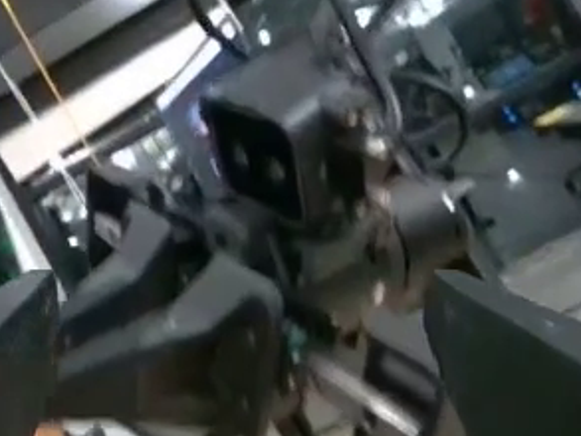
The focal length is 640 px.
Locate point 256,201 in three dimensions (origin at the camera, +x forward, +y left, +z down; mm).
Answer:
(238, 13, -6)

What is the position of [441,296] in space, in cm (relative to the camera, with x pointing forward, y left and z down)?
(10.7, -2.3, 1.2)

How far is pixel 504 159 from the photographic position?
159.55 inches

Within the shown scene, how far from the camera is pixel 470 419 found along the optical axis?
100 millimetres

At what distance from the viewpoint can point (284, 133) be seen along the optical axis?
0.209 meters

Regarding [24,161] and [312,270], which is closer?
[312,270]

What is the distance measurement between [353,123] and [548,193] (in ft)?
13.322

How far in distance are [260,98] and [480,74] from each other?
13.761 ft

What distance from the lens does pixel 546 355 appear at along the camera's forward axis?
83 mm

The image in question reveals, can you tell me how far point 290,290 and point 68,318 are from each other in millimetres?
73

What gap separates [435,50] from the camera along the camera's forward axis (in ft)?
13.722

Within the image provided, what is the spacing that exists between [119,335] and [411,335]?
0.297 feet

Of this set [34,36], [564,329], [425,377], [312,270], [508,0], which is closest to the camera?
[564,329]

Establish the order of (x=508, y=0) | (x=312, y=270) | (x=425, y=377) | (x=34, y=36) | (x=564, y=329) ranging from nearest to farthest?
(x=564, y=329) → (x=425, y=377) → (x=312, y=270) → (x=34, y=36) → (x=508, y=0)

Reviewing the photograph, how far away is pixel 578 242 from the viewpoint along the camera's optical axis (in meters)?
3.663

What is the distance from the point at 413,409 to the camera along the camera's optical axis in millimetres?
196

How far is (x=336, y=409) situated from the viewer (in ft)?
0.777

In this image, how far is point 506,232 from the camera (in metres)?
4.012

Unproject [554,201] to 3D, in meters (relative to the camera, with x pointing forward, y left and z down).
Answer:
(3.994, -1.509, -0.106)

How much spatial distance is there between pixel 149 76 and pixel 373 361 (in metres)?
3.880

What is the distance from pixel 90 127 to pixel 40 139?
0.327m

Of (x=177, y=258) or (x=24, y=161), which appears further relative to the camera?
(x=24, y=161)

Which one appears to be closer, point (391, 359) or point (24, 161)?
point (391, 359)
